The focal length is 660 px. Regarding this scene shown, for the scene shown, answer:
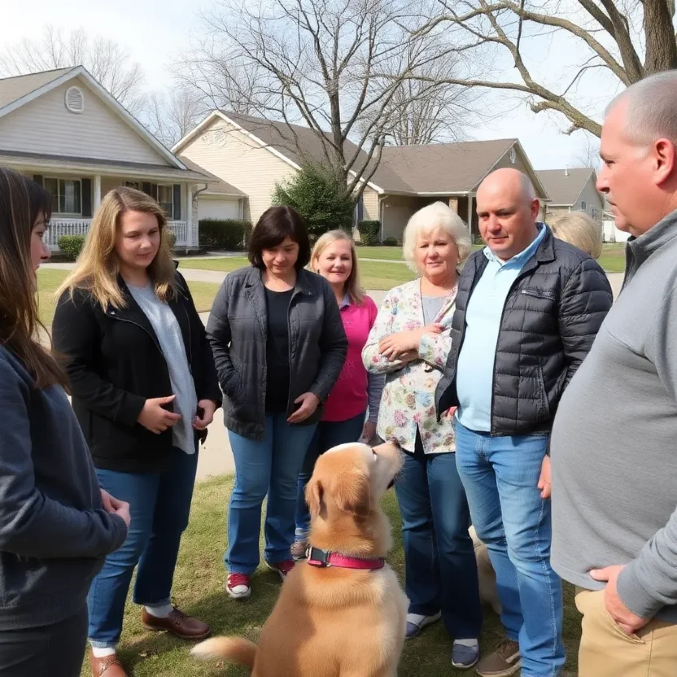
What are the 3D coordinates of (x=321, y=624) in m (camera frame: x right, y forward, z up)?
(-0.07, 2.77, -1.20)

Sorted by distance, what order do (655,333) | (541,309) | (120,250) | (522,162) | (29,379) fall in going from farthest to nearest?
1. (522,162)
2. (120,250)
3. (541,309)
4. (29,379)
5. (655,333)

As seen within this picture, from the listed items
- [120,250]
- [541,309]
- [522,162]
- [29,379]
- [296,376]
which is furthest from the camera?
[522,162]

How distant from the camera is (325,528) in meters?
3.01

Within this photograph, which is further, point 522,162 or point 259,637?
point 522,162

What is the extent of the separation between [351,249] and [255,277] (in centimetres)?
98

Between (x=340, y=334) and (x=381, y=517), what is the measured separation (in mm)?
1406

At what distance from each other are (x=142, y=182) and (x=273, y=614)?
3051cm

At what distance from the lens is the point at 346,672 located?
2730mm

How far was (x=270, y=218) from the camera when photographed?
13.2 ft

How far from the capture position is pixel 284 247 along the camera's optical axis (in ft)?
13.1

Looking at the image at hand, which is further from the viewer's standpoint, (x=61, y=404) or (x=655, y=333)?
(x=61, y=404)

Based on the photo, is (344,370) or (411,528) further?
(344,370)

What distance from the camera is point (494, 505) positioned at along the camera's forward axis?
322 centimetres

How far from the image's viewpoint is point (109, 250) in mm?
3262

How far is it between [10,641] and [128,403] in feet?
4.56

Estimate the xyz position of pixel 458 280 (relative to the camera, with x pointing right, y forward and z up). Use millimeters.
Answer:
(652, 3602, 316)

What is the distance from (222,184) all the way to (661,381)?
38.8 metres

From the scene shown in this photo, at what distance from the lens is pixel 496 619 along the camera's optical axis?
3.92 m

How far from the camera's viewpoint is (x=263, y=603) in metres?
4.07

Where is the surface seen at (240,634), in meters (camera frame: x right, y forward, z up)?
(-0.56, 3.77, -1.69)

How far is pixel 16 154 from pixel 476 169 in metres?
30.2

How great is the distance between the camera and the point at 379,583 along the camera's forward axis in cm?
292
